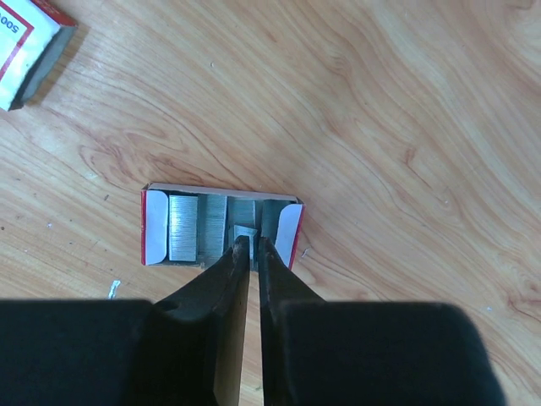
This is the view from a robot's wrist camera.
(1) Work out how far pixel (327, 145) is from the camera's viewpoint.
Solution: 0.149 metres
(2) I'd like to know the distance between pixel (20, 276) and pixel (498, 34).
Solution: 0.245 metres
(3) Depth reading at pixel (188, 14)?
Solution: 0.124 metres
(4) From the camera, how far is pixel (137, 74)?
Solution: 0.130 metres
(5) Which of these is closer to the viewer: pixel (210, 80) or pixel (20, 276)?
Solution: Pixel (210, 80)
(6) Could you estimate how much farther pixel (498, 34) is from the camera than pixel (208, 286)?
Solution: 0.049 metres
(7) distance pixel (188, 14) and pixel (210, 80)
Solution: 0.025 metres
